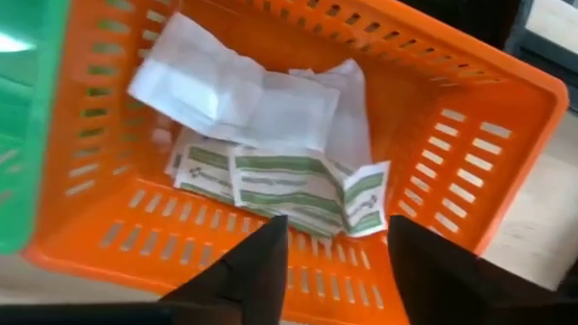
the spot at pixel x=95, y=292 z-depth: 18 cm
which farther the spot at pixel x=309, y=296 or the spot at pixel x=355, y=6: the spot at pixel x=309, y=296
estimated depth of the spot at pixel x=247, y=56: 14 cm
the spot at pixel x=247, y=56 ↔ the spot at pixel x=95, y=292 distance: 15 cm
